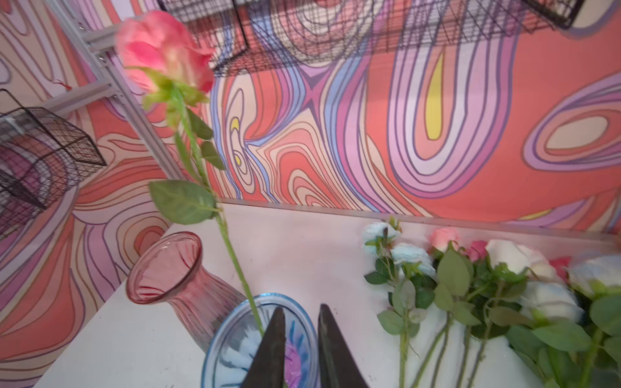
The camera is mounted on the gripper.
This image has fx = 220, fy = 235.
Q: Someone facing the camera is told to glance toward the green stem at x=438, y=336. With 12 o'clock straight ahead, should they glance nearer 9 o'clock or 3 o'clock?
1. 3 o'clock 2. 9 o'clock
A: 2. 9 o'clock
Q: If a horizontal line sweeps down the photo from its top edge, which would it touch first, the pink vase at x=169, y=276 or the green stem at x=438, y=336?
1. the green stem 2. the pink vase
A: 2. the pink vase
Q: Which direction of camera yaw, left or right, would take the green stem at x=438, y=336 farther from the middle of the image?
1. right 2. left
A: 2. left
